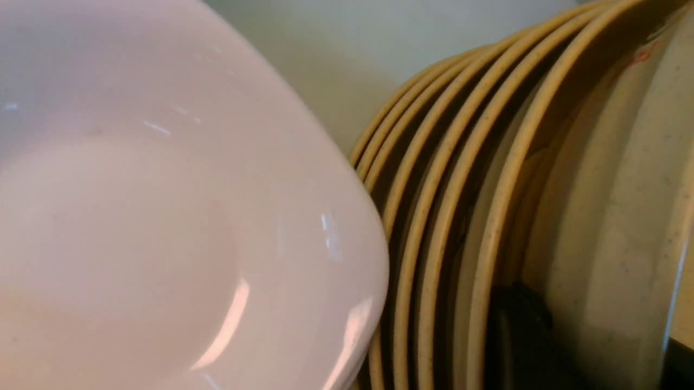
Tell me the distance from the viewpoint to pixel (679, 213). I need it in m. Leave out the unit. 0.082
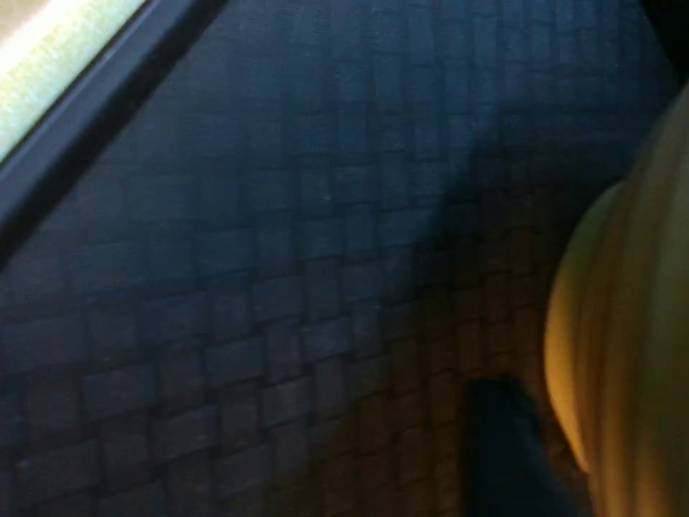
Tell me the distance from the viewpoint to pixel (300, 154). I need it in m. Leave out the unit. 0.127
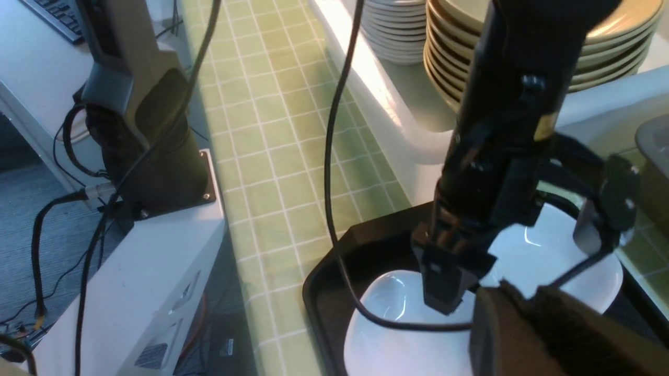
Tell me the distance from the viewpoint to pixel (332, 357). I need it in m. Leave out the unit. 0.422
